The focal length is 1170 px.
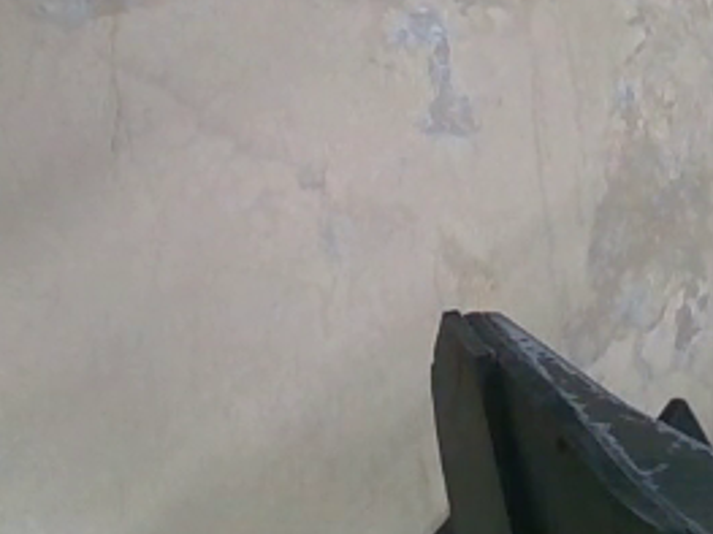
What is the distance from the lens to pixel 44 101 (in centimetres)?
38.2

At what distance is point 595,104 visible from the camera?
0.55m

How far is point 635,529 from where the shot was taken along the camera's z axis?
0.272ft

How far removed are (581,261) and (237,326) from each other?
0.599ft

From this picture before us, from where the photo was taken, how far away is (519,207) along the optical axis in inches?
20.22

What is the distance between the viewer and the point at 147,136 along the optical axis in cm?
40.5

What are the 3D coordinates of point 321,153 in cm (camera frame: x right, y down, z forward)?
(-1.4, -4.4, 45.1)

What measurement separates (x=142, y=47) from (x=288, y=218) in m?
0.09

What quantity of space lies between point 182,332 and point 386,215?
103 mm

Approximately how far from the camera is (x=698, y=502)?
8.8 cm

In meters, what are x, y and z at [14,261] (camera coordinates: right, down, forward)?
(-0.111, -0.002, 0.373)

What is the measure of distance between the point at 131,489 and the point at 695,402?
0.30 meters

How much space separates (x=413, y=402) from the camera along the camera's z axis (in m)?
0.47

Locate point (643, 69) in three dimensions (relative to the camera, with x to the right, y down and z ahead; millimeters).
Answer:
(137, -96, 572)

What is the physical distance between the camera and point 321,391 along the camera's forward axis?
0.44m

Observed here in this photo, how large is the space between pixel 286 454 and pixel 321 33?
0.526ft

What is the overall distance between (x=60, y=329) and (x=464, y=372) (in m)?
0.27

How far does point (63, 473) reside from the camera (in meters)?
0.38
